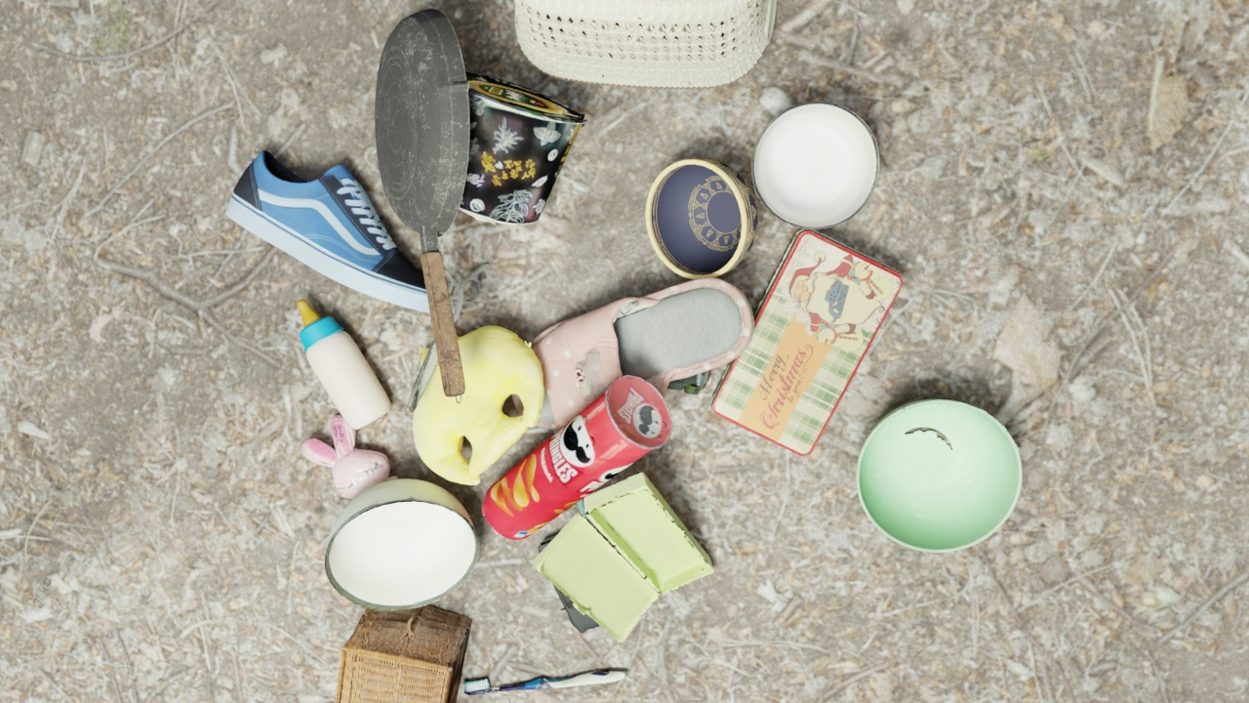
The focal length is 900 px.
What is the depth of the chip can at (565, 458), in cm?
86.4
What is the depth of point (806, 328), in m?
0.855
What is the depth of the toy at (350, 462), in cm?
95.6
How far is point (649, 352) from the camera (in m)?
0.838
